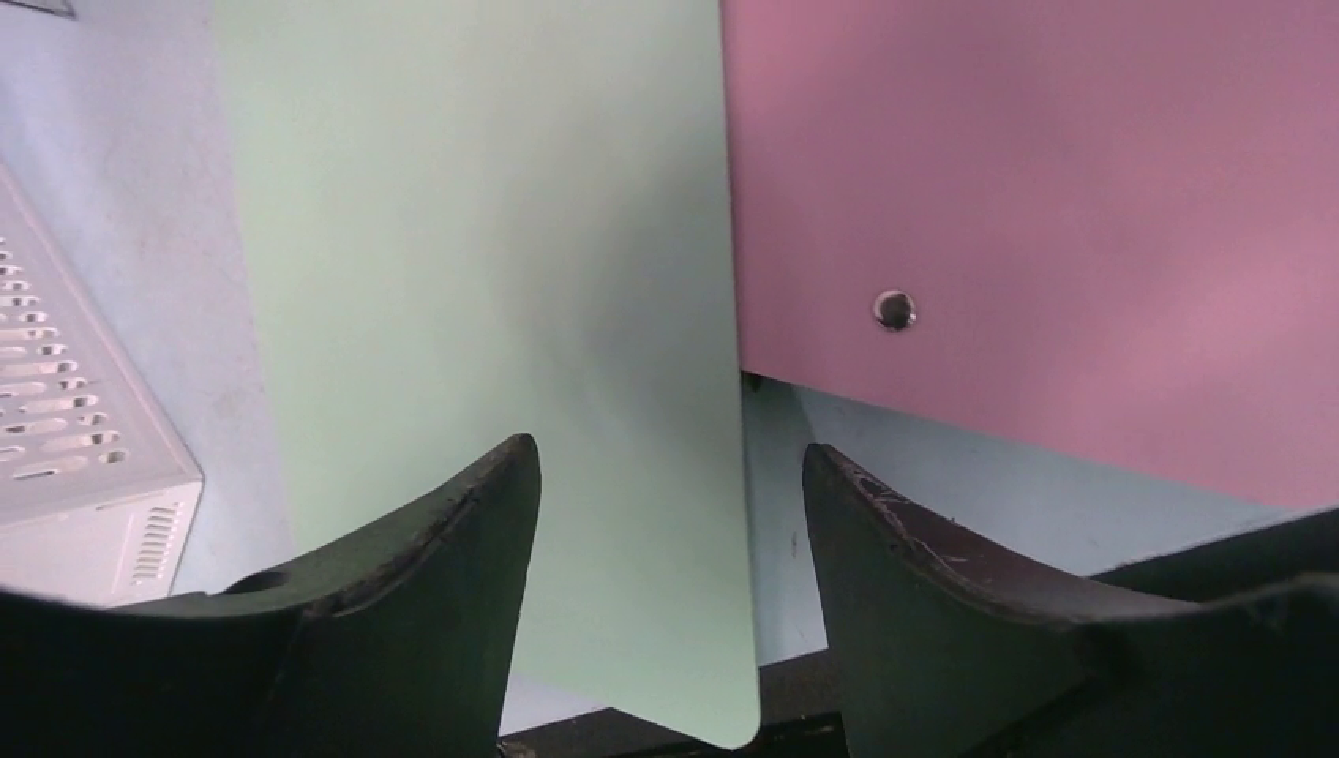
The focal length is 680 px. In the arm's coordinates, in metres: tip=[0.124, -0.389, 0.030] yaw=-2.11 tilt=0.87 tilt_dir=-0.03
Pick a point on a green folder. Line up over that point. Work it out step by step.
Green folder: at (480, 138)
Going straight down, the gripper lands at: (703, 445)
Gap right in the image ≈ -0.068 m
Gap up in the image ≈ 0.078 m
Image right, in the arm's axes = (cos(yaw), sin(yaw)) = (cos(-2.11), sin(-2.11)) = (-0.513, -0.858)
Image up, in the arm's axes = (-sin(yaw), cos(yaw)) = (0.858, -0.513)
Move = gap right × image right + gap up × image up = -0.068 × (-0.513, -0.858) + 0.078 × (0.858, -0.513) = (0.102, 0.018) m
Goal = tip + move = (0.124, -0.389) + (0.102, 0.018) = (0.226, -0.371) m
Length of the move = √(0.102² + 0.018²) = 0.104 m
Lined up before the move (within 0.02 m)? 0.104 ≥ 0.02, so no
